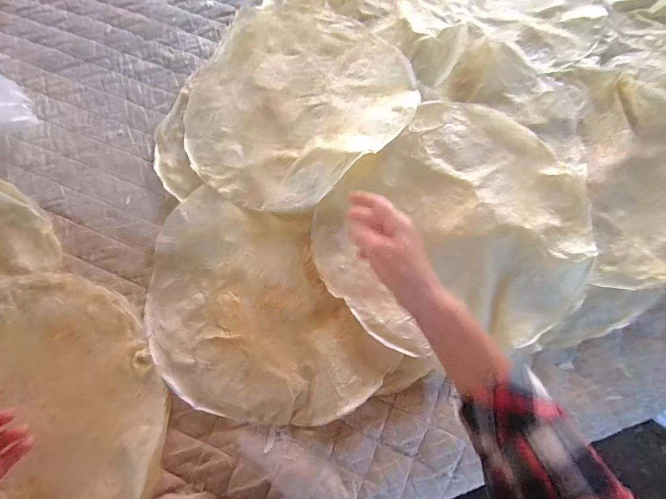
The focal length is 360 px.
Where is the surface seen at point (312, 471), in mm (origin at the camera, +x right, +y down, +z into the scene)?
(-23, 258, 424)

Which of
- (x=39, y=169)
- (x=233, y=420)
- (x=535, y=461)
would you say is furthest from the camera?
(x=39, y=169)

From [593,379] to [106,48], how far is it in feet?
2.984

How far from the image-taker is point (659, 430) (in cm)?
109.2

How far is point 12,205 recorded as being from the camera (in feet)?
1.767

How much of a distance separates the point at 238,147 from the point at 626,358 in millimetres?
592

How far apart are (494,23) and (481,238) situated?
1.332ft

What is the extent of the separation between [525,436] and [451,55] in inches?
20.80

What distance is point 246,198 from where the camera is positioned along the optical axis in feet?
1.737

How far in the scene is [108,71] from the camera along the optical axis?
628 millimetres

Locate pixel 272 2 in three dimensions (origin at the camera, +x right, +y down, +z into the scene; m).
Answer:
(-0.104, -0.423, 0.625)

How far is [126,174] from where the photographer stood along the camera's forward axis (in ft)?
1.865

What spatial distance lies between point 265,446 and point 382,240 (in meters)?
0.285

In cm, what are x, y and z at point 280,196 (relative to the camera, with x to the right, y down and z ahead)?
(-7.6, -7.7, 52.6)

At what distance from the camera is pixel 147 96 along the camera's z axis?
0.615 m

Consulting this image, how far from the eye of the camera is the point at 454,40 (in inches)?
22.20

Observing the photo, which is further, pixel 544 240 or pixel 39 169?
pixel 39 169

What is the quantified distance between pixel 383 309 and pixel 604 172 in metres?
0.373

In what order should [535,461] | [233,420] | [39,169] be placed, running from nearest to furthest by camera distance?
[535,461], [233,420], [39,169]

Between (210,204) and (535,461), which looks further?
(210,204)

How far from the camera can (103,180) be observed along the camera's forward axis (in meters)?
0.567

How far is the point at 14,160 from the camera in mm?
579
